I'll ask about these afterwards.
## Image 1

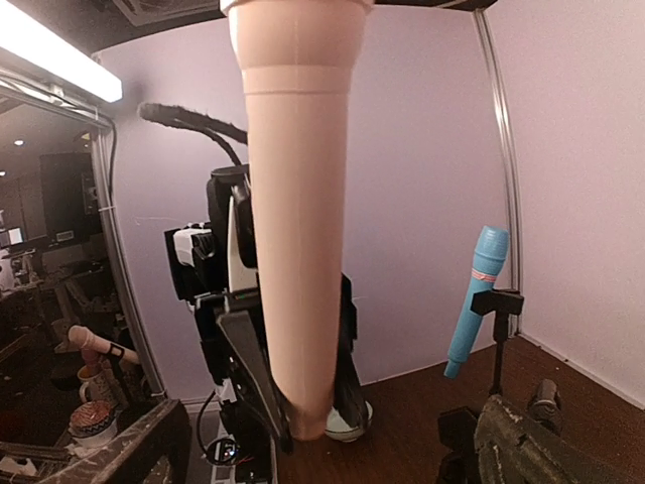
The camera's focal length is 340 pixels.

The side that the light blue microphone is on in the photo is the right.
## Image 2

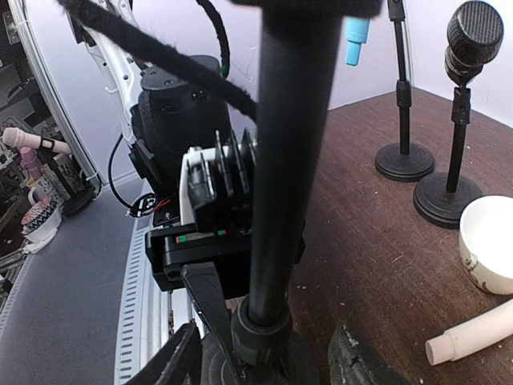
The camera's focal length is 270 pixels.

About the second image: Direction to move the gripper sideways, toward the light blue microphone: right.
